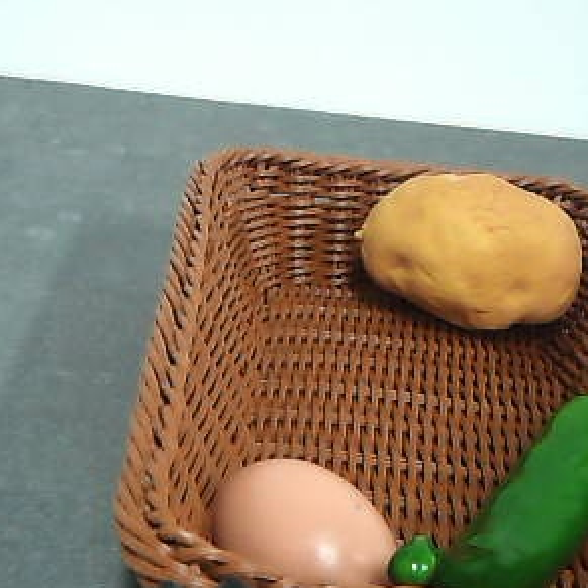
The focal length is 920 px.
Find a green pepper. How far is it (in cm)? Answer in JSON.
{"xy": [544, 492], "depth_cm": 27.7}
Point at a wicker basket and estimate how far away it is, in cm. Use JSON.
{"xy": [207, 287], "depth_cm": 32.7}
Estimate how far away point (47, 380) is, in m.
0.365
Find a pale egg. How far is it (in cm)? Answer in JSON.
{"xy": [306, 526], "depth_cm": 24.0}
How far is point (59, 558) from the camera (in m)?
0.285
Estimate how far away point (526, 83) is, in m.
0.693
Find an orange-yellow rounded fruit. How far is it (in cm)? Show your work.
Position in the image: (469, 251)
Endpoints: (376, 203), (575, 297)
Apparent size = √((575 - 376)² + (297 - 203)²) = 220 px
Real size ≈ 9.2 cm
Depth = focal length × real size / apparent size = 920 × 9.2 / 220 = 38.5 cm
